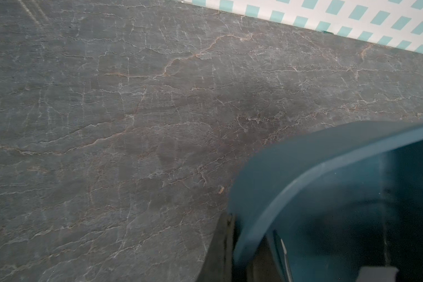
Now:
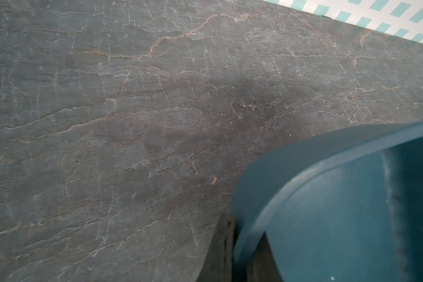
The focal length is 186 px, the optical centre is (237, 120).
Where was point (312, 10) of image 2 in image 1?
[314, 27]
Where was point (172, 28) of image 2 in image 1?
[183, 49]
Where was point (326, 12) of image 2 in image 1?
[328, 28]
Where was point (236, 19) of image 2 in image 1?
[241, 39]
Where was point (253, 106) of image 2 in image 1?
[258, 120]
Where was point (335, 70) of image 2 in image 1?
[337, 83]
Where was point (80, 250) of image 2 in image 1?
[102, 252]
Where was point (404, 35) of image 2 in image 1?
[407, 46]
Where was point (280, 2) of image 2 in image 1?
[282, 20]
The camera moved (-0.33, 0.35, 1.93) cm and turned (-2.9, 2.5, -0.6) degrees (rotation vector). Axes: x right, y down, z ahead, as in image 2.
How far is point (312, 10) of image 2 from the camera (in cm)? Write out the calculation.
Same point in image 1: (314, 27)
Lens distortion: small, but non-square pixels can throw off triangulation
Depth ≈ 43.9 cm
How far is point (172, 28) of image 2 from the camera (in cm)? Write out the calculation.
Same point in image 1: (183, 49)
Lens distortion: small, but non-square pixels can throw off triangulation
Depth ≈ 28.8 cm
